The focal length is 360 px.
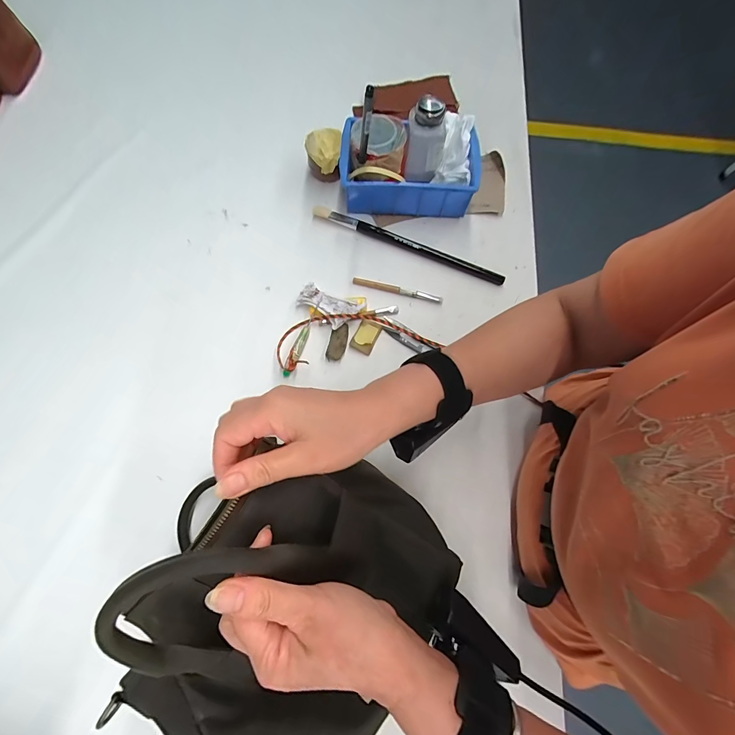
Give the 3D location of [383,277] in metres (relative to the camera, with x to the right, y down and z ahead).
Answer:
(0.024, -0.130, 0.517)

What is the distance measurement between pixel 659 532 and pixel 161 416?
20.14 inches

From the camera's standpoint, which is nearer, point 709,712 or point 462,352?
point 709,712

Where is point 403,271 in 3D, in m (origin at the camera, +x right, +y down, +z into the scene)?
(0.052, -0.138, 0.514)

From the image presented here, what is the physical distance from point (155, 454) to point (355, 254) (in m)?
0.38

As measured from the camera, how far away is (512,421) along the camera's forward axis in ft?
1.51

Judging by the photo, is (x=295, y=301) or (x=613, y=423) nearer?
(x=613, y=423)

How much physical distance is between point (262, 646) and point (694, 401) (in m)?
0.28

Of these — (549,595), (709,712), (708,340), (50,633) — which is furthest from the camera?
(50,633)

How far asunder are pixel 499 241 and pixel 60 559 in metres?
0.69

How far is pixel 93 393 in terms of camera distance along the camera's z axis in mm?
481

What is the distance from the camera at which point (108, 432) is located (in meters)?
0.46

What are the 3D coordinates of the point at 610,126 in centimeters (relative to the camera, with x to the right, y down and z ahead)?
(111.7, -110.7, 164.6)

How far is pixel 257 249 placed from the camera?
0.54 meters

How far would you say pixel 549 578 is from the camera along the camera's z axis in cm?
33.3

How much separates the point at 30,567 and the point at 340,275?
0.51 meters

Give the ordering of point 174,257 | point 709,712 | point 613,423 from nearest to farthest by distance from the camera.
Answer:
point 709,712 → point 613,423 → point 174,257

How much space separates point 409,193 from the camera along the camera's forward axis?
1.673ft

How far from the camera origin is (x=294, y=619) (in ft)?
0.69

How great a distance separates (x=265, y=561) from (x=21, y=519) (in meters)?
0.40

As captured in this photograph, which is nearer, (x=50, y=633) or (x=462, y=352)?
(x=462, y=352)

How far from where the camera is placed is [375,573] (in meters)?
0.28

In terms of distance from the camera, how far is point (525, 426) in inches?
17.95
